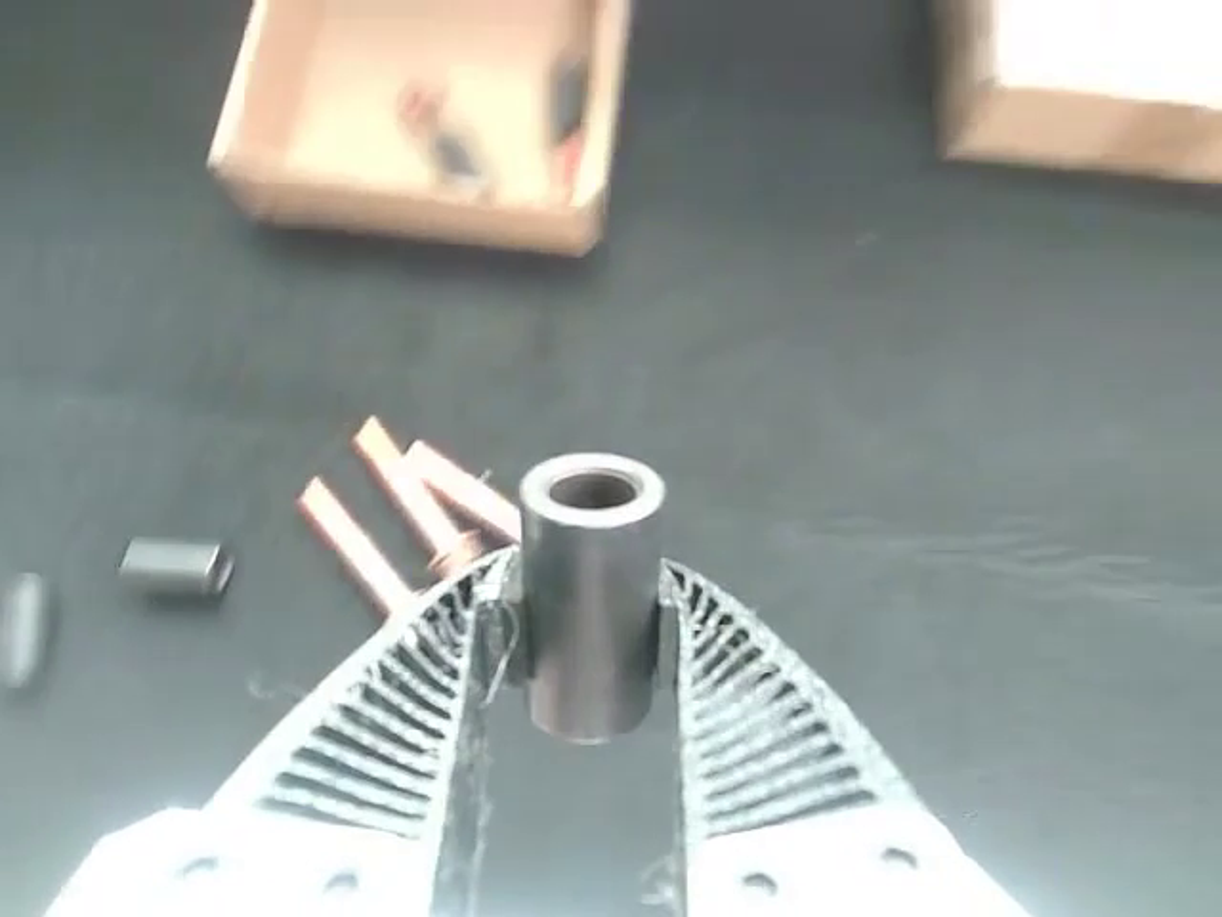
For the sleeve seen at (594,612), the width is 18 millimetres.
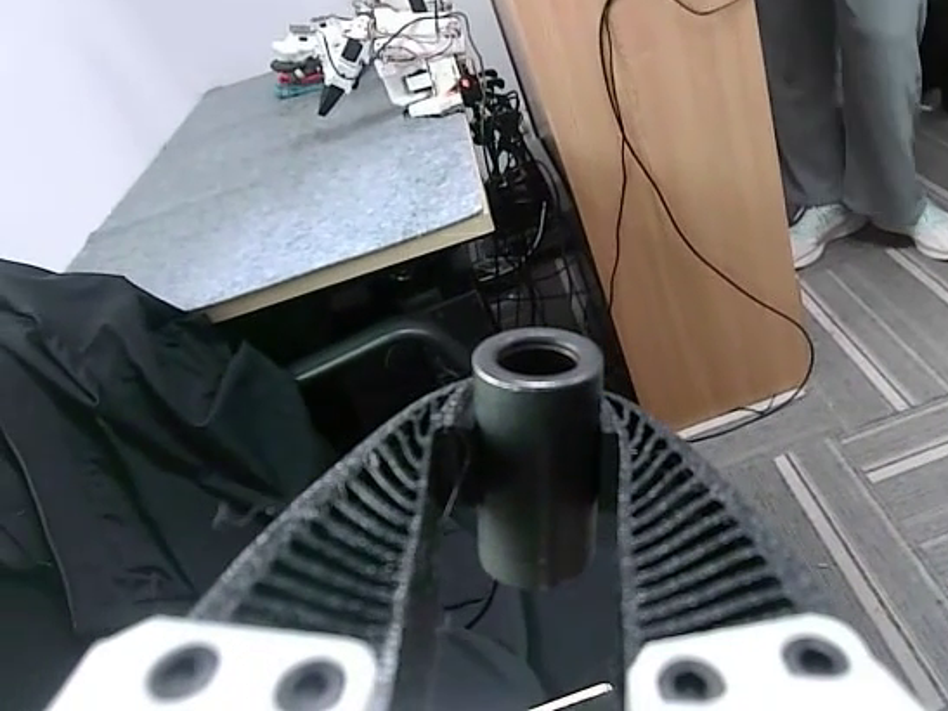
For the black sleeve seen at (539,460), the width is 21 millimetres.
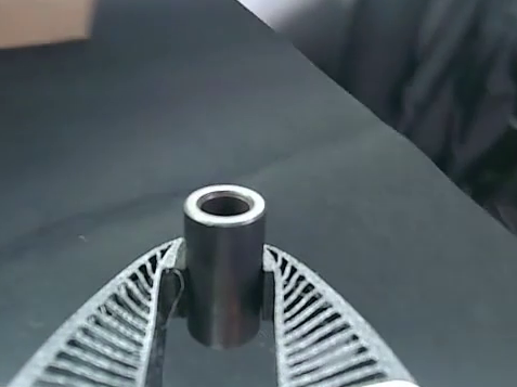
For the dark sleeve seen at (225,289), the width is 19 millimetres.
